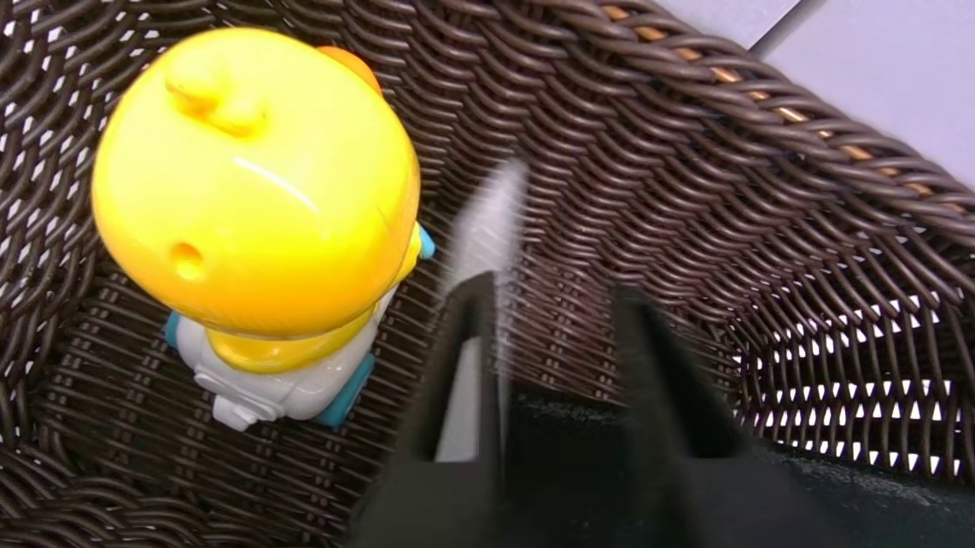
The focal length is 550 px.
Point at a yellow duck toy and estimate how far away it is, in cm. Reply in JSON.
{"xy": [254, 180], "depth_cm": 7.6}
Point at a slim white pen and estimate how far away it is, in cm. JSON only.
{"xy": [489, 223], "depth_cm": 20.6}
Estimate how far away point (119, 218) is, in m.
0.077
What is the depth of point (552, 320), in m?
0.213
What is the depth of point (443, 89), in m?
0.162
